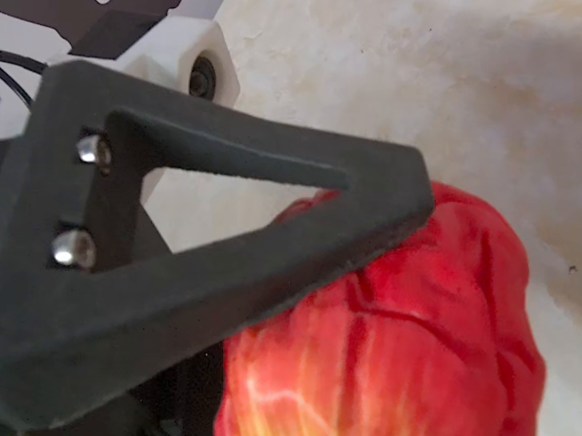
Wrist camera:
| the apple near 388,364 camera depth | 8.6cm |
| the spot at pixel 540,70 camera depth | 27.0cm |
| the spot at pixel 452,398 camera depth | 8.3cm |
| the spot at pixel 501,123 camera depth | 27.6cm |
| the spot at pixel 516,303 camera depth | 10.1cm |
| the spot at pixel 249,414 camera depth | 9.4cm |
